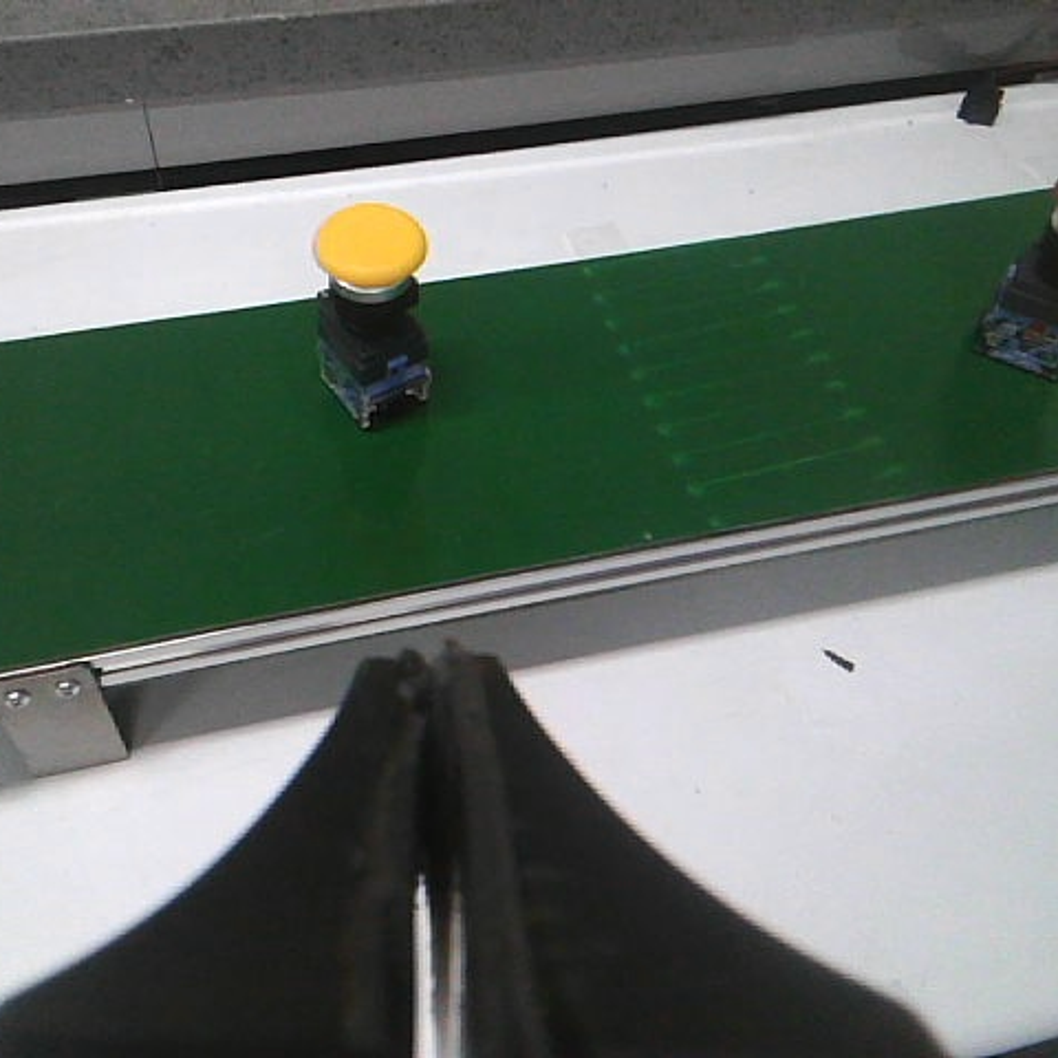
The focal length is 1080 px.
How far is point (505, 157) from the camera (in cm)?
62.2
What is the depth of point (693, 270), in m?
0.460
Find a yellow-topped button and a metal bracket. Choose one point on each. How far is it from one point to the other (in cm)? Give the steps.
Yellow-topped button: pixel (369, 243), depth ≈ 35.2 cm
Metal bracket: pixel (51, 710), depth ≈ 35.4 cm
Gap across the image ≈ 18.4 cm
Depth gap = 35.4 − 35.2 = 0.2 cm
Total distance = √(gap across the image² + depth gap²) = √(18.4² + 0.2²) = 18.4 cm
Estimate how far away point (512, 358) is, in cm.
42.6
